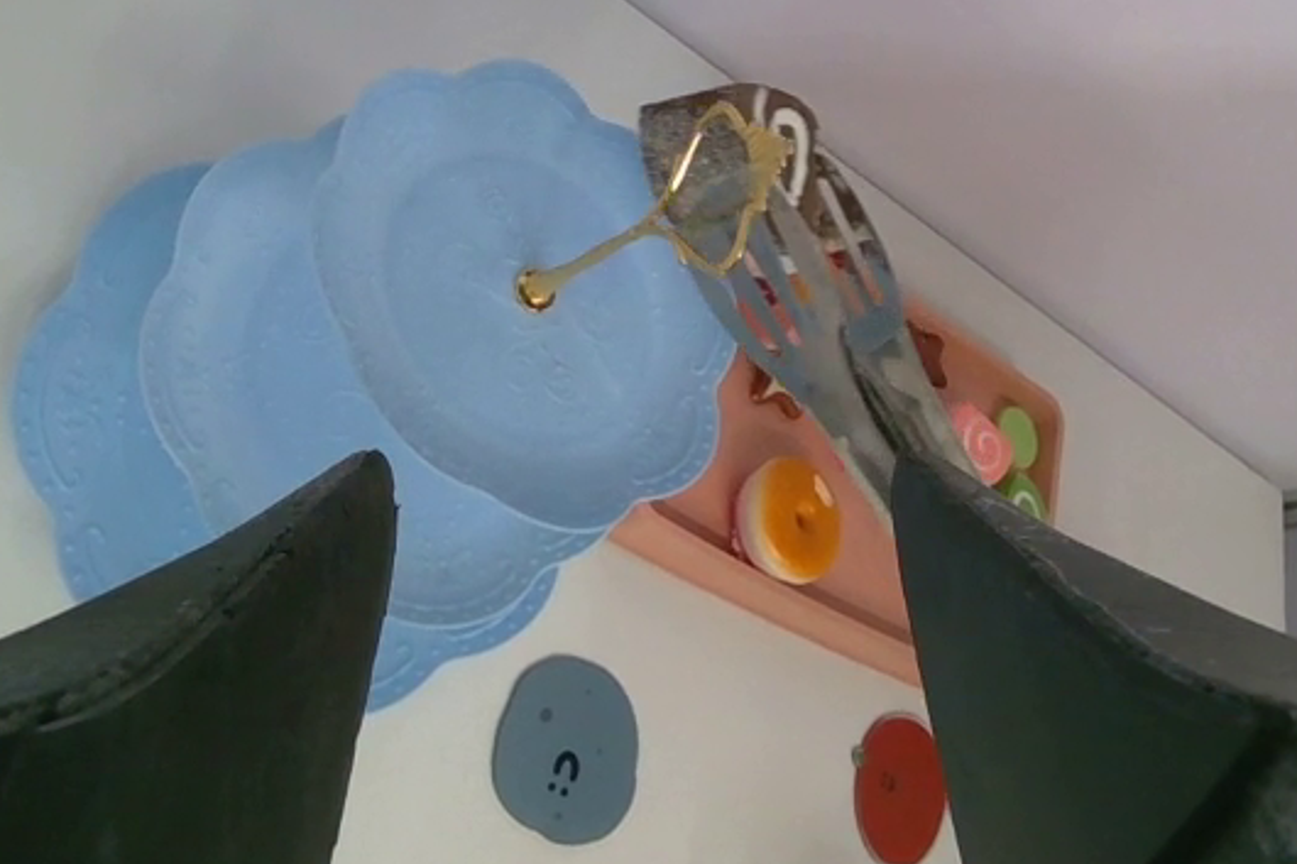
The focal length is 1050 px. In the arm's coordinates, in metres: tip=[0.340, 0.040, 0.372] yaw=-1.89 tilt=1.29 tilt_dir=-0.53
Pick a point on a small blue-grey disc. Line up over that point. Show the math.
Small blue-grey disc: at (566, 757)
Going straight down, the gripper lands at: (153, 634)
Offset right in the image ≈ 0.198 m
Offset up in the image ≈ -0.052 m
Image right, in the arm's axes = (cos(yaw), sin(yaw)) = (cos(-1.89), sin(-1.89)) = (-0.314, -0.949)
Image up, in the arm's axes = (-sin(yaw), cos(yaw)) = (0.949, -0.314)
Move = offset right × image right + offset up × image up = 0.198 × (-0.314, -0.949) + (-0.052) × (0.949, -0.314) = (-0.112, -0.172) m
New position = tip + move = (0.340, 0.040) + (-0.112, -0.172) = (0.228, -0.132) m
Length of the move = √((-0.112)² + (-0.172)²) = 0.205 m
Already lined up (within 0.02 m)? 0.205 ≥ 0.02, so no
